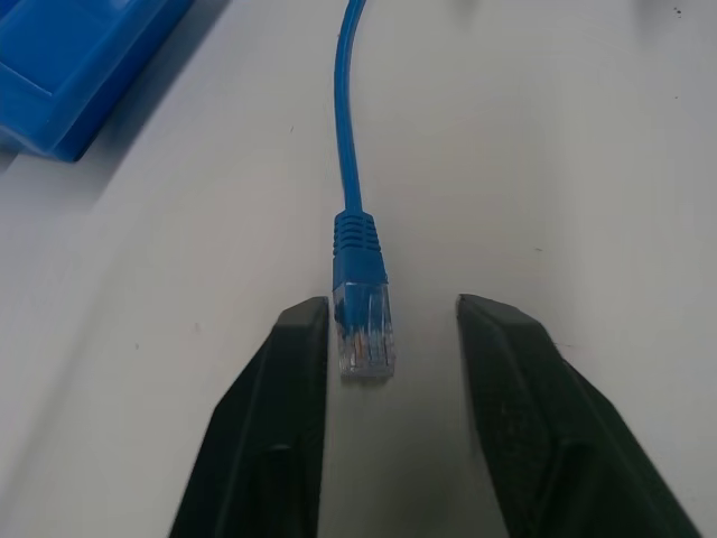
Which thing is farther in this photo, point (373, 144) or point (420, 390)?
point (373, 144)

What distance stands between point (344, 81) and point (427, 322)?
0.081m

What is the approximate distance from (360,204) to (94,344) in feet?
0.261

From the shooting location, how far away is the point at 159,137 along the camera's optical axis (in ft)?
0.481

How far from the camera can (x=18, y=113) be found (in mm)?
116

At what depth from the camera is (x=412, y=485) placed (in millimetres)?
83

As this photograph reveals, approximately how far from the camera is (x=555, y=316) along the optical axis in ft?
0.312

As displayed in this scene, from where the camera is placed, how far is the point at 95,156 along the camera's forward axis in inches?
5.85

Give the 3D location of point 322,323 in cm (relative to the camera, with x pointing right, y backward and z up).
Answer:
(-0.8, -9.3, -1.1)

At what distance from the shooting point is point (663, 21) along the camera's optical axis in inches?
5.07

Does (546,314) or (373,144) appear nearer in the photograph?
(546,314)

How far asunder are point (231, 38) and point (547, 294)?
0.461ft

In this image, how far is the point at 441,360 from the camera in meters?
0.095

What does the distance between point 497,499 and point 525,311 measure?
0.040 metres

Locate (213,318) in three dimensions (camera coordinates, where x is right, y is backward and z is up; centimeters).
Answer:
(-3.6, -11.1, -1.2)

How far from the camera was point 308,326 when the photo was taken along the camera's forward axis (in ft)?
0.292

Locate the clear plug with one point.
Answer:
(363,328)
